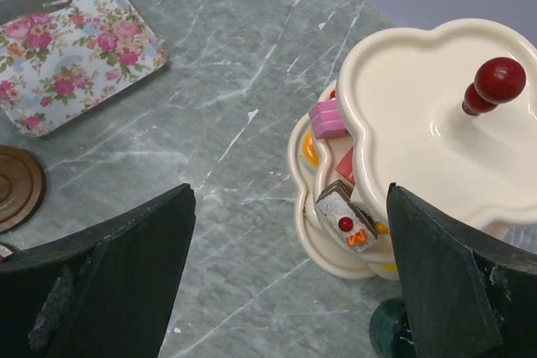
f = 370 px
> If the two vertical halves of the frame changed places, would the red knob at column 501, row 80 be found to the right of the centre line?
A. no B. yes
A. no
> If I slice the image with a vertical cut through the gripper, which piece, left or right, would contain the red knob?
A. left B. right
B. right
